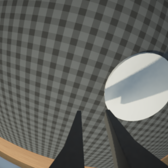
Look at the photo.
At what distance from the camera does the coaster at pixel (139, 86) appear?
4.1 inches, roughly.
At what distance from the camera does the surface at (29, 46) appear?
3.7 inches, roughly.
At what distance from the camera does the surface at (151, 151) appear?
7.1 inches, roughly.
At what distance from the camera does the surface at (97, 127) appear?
5.7 inches, roughly.
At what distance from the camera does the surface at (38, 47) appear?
3.7 inches, roughly.
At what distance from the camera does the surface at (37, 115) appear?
5.6 inches, roughly.
